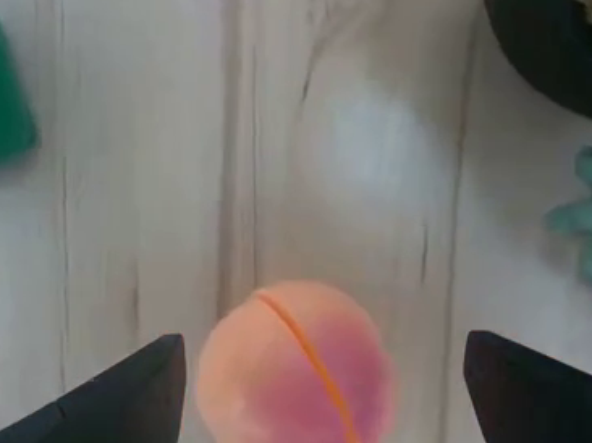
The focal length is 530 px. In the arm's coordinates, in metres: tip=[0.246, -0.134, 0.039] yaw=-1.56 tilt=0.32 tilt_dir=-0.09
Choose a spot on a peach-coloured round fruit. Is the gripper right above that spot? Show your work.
Peach-coloured round fruit: at (295, 382)
Spot straight below the gripper: (319, 337)
Offset right in the image ≈ -0.005 m
Offset up in the image ≈ -0.010 m
Image right, in the arm's axes = (cos(yaw), sin(yaw)) = (cos(-1.56), sin(-1.56)) = (0.011, -1.000)
Image up, in the arm's axes = (-sin(yaw), cos(yaw)) = (1.000, 0.011)
Move = offset right × image right + offset up × image up = -0.005 × (0.011, -1.000) + (-0.010) × (1.000, 0.011) = (-0.010, 0.005) m
Goal = tip + move = (0.246, -0.134) + (-0.010, 0.005) = (0.236, -0.129) m
Distance to move = √((-0.010)² + 0.005²) = 0.011 m
Lined up (within 0.02 m)? 0.011 < 0.02, so yes
